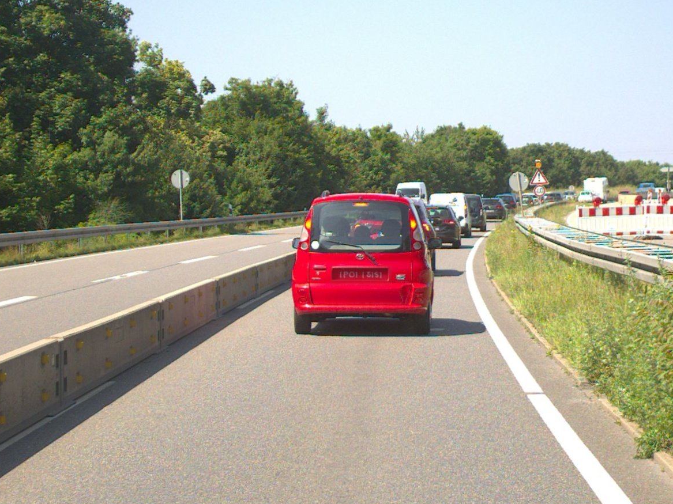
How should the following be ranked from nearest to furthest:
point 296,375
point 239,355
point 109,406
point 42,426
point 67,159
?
point 42,426 → point 109,406 → point 296,375 → point 239,355 → point 67,159

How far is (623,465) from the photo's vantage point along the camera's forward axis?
11502mm

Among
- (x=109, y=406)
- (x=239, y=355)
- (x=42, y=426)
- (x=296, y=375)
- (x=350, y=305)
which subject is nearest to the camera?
(x=42, y=426)

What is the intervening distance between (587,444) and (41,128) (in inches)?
2291

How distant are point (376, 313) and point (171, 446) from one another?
1012 cm

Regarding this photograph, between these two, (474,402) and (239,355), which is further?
(239,355)

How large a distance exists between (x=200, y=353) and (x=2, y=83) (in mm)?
50557

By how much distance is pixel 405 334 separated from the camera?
22.9 meters

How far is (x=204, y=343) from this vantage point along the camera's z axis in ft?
71.5

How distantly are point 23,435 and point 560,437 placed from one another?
3.47 m

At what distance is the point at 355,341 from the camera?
71.4 feet

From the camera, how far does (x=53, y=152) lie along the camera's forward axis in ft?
224

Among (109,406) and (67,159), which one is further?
(67,159)

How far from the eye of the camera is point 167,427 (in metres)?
13.5

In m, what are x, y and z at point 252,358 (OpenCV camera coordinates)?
(-0.81, 1.02, 19.11)

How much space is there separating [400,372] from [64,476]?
23.4ft

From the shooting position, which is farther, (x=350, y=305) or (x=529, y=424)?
(x=350, y=305)

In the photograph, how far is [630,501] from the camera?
10161mm

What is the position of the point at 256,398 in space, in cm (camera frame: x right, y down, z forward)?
(-62, 113, 1536)

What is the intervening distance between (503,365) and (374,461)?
6971 mm

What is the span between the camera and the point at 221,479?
35.7 ft

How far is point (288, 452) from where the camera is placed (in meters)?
12.1

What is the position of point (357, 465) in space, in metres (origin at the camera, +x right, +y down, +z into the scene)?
(0.12, 1.23, 11.52)
